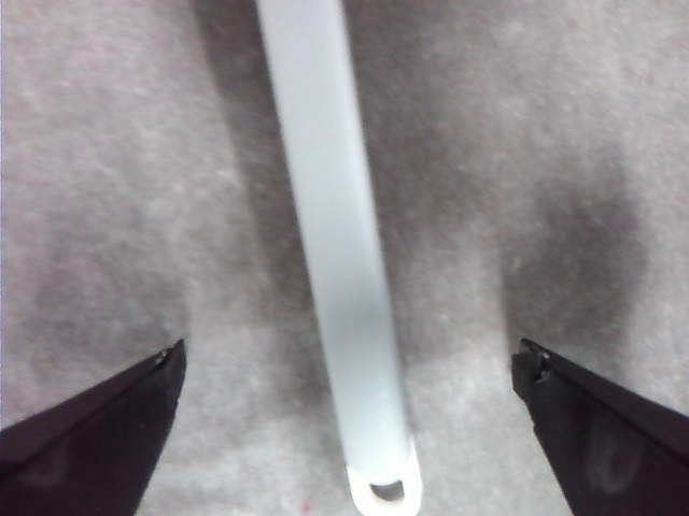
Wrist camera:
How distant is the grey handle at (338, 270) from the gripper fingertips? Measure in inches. around 1.0 in
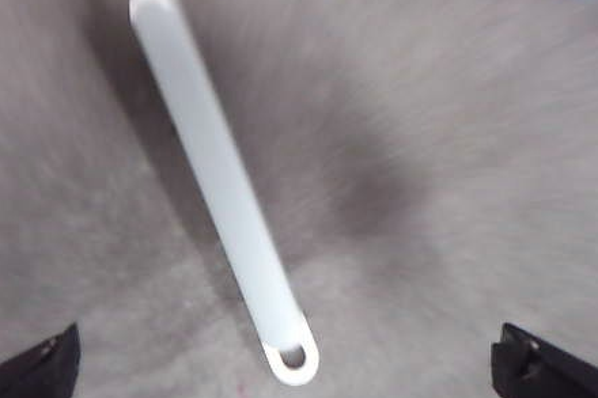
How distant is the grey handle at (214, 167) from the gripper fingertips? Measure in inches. around 5.1 in
